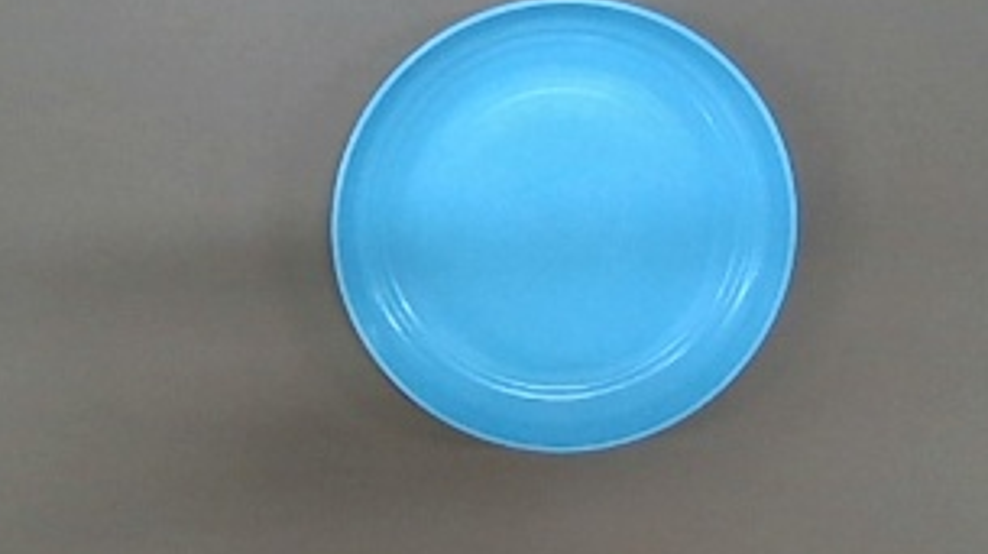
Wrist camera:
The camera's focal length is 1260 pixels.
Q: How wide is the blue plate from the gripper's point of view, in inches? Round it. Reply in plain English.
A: That'd be about 8 inches.
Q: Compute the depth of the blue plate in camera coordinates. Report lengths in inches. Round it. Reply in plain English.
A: 22 inches.
